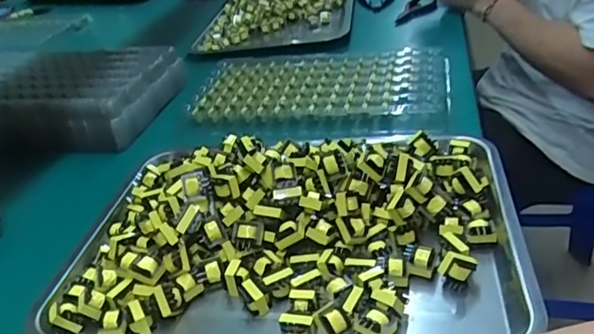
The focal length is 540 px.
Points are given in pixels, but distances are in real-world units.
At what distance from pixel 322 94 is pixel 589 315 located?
867 millimetres

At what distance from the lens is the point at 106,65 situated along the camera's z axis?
80.2 cm

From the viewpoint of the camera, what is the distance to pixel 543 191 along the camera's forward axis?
1022 millimetres

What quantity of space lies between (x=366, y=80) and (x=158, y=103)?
0.30 metres

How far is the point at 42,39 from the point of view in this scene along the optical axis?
3.821 feet

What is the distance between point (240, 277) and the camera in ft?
1.45

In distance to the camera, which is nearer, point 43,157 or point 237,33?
point 43,157

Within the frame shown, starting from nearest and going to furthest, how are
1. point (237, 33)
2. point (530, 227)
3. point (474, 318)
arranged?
point (474, 318) < point (237, 33) < point (530, 227)

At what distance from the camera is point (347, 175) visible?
18.87 inches

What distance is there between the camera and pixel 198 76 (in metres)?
0.84

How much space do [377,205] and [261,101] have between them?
0.30m

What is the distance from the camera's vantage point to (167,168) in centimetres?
55.5

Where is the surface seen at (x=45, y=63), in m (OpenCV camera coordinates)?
(-0.391, -0.161, 0.839)

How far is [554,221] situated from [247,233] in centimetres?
118.6

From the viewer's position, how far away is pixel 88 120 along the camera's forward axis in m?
0.69

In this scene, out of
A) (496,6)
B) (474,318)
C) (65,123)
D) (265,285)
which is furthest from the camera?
(496,6)

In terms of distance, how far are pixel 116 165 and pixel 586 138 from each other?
0.76m

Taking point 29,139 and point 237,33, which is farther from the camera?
point 237,33

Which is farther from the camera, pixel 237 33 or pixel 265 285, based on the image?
pixel 237 33

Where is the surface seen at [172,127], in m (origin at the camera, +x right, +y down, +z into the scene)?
(-0.168, -0.054, 0.729)

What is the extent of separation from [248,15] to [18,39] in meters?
0.54

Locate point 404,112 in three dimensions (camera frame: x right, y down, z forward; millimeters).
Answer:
(129, -66, 645)

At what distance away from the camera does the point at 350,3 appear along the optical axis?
1115mm
